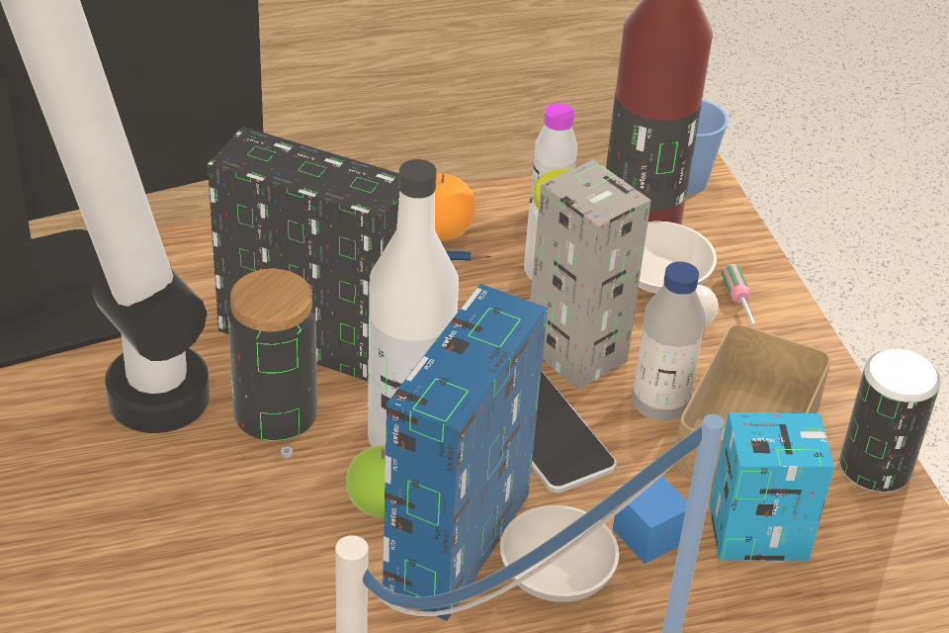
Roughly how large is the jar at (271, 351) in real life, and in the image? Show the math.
Physical size ~ 15.9 cm
Endpoints: (271, 269), (273, 440)
Size in pixels = sqrt((273 - 271)**2 + (440 - 269)**2) = 171 px
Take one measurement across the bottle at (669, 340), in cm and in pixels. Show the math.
Physical size ~ 5.3 cm
Endpoints: (641, 336), (700, 346)
Size in pixels = sqrt((700 - 641)**2 + (346 - 336)**2) = 60 px
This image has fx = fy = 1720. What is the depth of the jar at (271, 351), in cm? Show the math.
Depth = focal length * physical size / size in pixels = 1720 * 15.9 / 171 = 159.9 cm
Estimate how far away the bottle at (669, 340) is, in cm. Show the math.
Depth = focal length * physical size / size in pixels = 1720 * 5.3 / 60 = 151.9 cm
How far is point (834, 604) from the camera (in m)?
1.459
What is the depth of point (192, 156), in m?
1.666
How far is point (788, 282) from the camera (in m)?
1.776
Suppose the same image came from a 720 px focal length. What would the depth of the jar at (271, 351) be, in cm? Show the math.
Depth = focal length * physical size / size in pixels = 720 * 15.9 / 171 = 66.9 cm
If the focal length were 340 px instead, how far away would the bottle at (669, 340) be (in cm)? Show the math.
Depth = focal length * physical size / size in pixels = 340 * 5.3 / 60 = 30.0 cm
